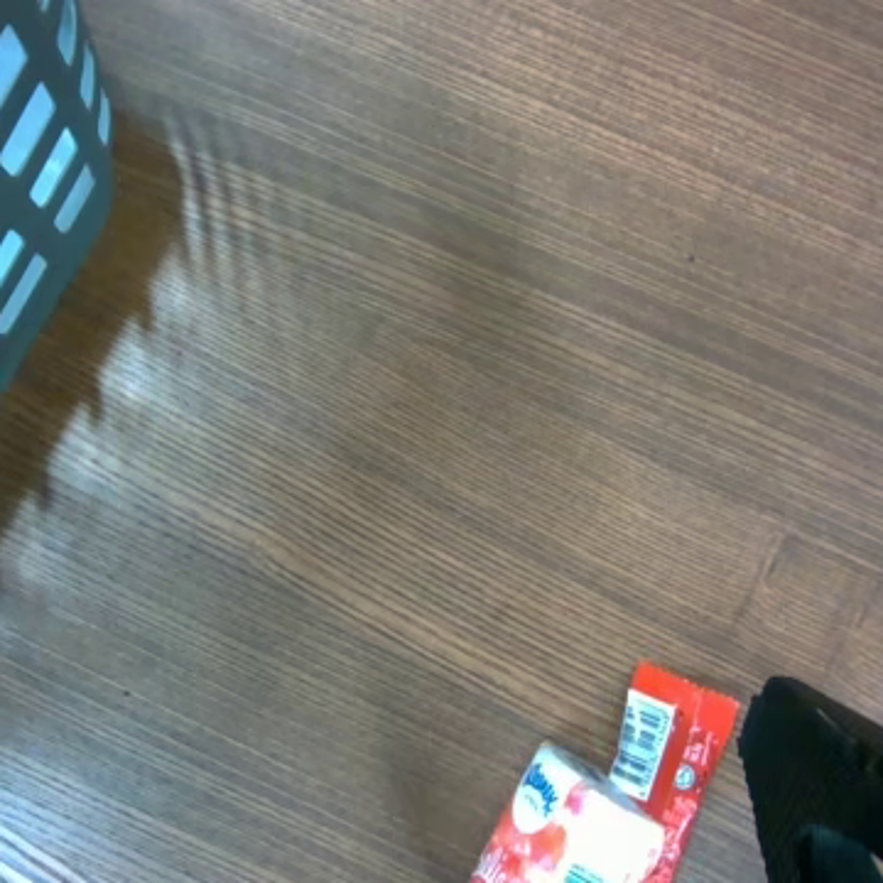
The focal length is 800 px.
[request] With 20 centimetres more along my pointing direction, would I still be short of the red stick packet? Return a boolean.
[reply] False
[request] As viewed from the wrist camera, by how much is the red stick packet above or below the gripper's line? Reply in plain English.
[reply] Target offset 13.3 centimetres down.
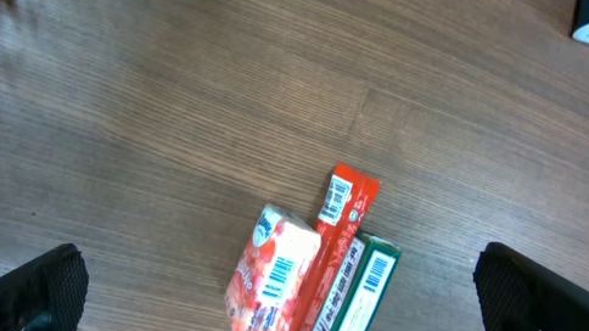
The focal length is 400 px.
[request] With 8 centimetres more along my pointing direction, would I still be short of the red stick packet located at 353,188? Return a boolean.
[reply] True
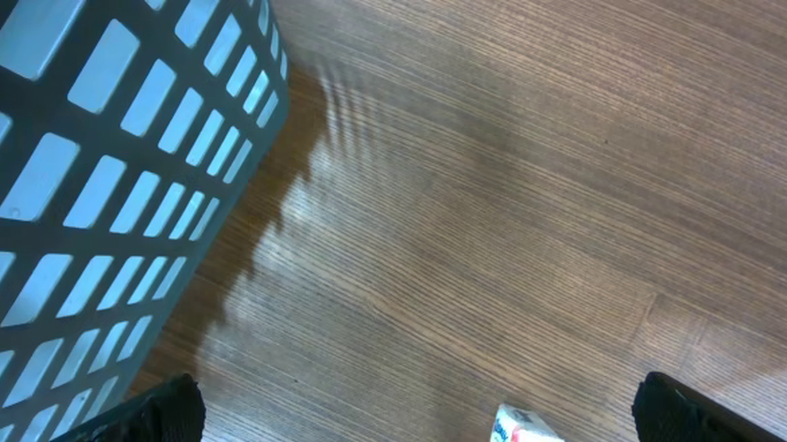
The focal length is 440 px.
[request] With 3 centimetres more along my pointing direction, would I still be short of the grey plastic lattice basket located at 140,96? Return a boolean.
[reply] True
